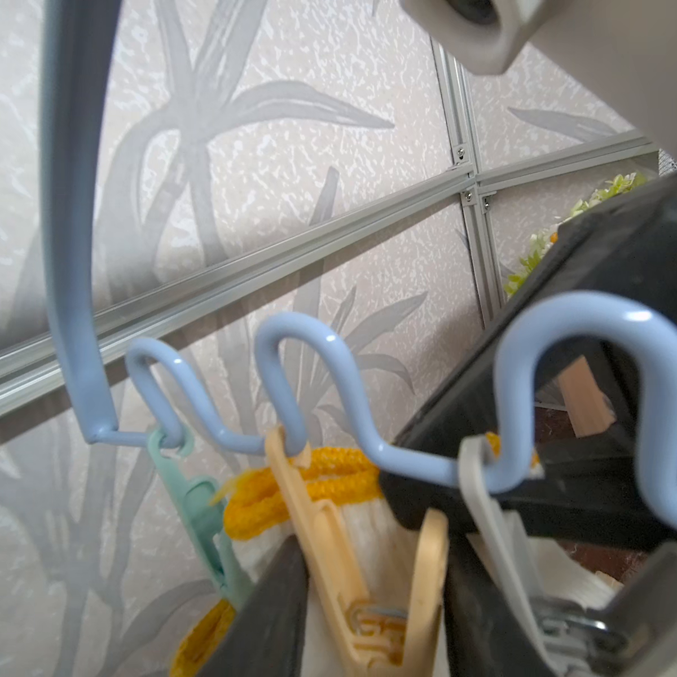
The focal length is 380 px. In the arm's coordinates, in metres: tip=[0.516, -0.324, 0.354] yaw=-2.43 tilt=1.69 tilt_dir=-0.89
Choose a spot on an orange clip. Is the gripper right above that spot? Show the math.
Orange clip: pixel (386, 645)
Spot straight below the gripper: (375, 551)
Gap right in the image ~ 0.000 m
Gap up in the image ~ -0.014 m
Image right, in the arm's axes = (cos(yaw), sin(yaw)) = (cos(-2.43), sin(-2.43)) = (-0.757, -0.653)
Image up, in the arm's axes = (-sin(yaw), cos(yaw)) = (0.653, -0.757)
Move = gap right * image right + gap up * image up = 0.000 * (-0.757, -0.653) + (-0.014) * (0.653, -0.757) = (-0.009, 0.011) m
New position = tip + move = (0.516, -0.324) + (-0.009, 0.011) = (0.507, -0.313) m
Distance to move = sqrt((-0.009)**2 + 0.011**2) = 0.014 m
Lined up (within 0.02 m)? 0.014 < 0.02, so yes
